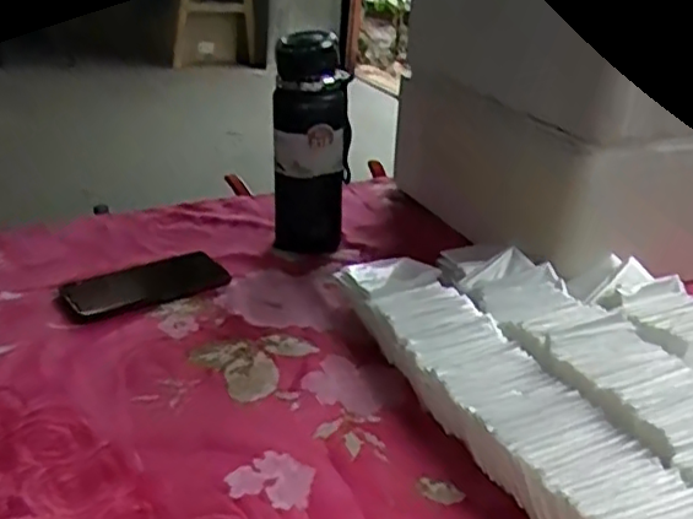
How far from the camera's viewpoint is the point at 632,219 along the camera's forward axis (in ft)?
2.44

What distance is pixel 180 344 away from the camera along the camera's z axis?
0.67 metres

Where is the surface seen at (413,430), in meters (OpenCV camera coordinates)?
(0.053, 0.134, 0.589)

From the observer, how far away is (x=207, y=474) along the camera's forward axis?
529mm

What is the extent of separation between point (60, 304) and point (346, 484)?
1.171 ft

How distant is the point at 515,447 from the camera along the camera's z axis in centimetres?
51.7

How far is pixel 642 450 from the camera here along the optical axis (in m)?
0.51

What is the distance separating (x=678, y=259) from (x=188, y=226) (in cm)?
53.8

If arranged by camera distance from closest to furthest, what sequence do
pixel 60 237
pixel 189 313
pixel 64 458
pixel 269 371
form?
1. pixel 64 458
2. pixel 269 371
3. pixel 189 313
4. pixel 60 237

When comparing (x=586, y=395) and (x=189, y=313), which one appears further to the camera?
(x=189, y=313)

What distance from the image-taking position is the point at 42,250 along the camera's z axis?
2.556 feet

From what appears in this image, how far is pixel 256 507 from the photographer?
517 millimetres

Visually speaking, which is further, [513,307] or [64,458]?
[513,307]

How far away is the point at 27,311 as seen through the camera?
72.1 centimetres

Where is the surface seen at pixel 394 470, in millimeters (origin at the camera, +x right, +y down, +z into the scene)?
(35, 155, 551)

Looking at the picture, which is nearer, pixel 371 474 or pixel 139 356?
pixel 371 474

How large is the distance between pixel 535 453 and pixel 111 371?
35.5 cm

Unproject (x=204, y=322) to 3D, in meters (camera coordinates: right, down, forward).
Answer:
(-0.133, 0.058, 0.701)

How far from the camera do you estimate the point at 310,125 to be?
766 millimetres

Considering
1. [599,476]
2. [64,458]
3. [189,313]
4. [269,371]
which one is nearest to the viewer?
[599,476]

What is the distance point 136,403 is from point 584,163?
457 millimetres

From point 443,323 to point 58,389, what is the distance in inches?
12.93
